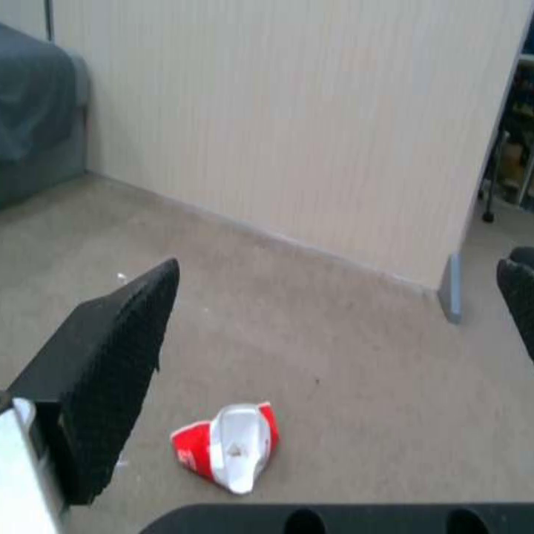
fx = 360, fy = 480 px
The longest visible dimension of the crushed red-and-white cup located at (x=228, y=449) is 136 mm.
